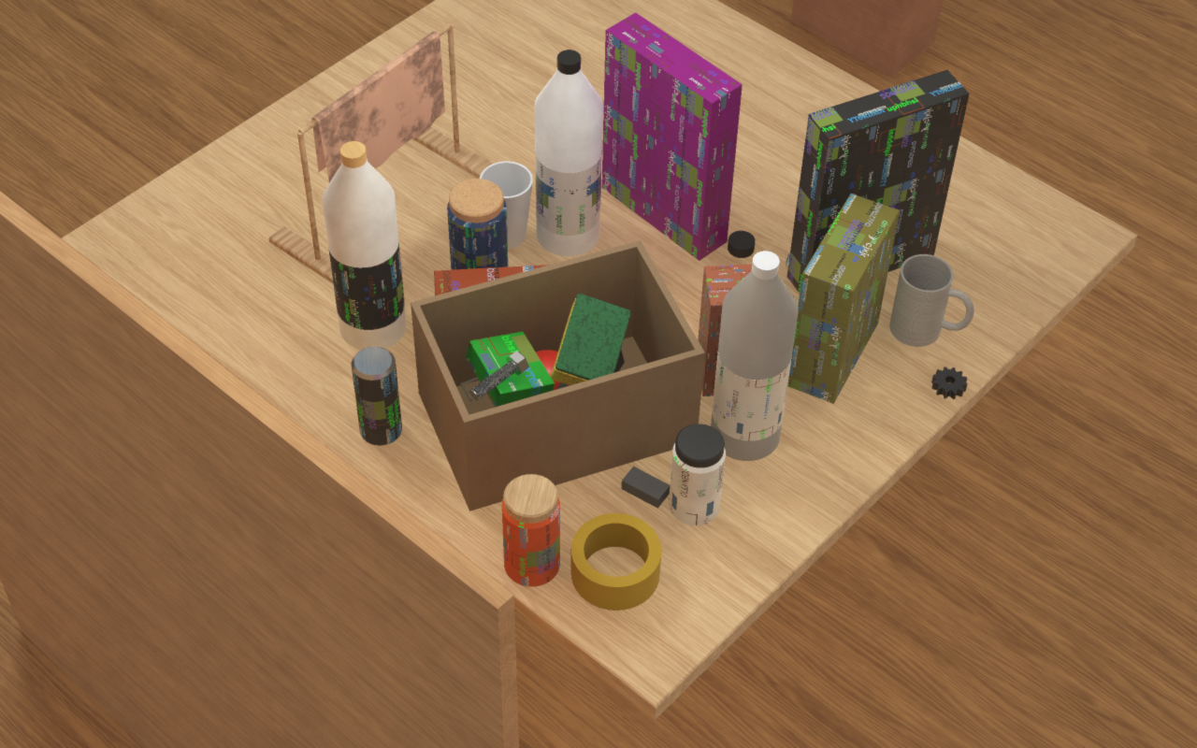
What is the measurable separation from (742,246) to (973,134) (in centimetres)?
140.4

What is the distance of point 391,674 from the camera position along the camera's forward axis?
186.2 centimetres

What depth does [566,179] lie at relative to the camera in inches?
95.22

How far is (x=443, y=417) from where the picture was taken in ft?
7.331

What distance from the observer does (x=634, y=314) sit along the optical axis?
7.850ft

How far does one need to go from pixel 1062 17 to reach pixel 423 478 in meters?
2.313

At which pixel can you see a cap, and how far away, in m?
(741, 244), 2.523 m

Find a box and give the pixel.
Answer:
[842, 297]

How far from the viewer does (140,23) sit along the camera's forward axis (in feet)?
12.972

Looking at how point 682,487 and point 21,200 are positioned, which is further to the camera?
point 21,200

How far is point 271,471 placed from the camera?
5.801 ft

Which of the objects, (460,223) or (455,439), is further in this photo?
(460,223)

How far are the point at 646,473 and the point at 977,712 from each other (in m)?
0.916

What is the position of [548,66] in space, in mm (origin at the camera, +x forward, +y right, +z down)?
(2786, -75, -462)

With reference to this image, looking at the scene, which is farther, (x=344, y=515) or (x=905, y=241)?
(x=905, y=241)

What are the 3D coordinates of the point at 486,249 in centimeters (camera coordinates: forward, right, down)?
(241.2, -14.6, -16.3)

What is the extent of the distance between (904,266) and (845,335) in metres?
0.179

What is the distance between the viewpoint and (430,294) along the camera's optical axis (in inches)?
97.51

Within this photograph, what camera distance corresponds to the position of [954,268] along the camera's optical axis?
252.3 centimetres
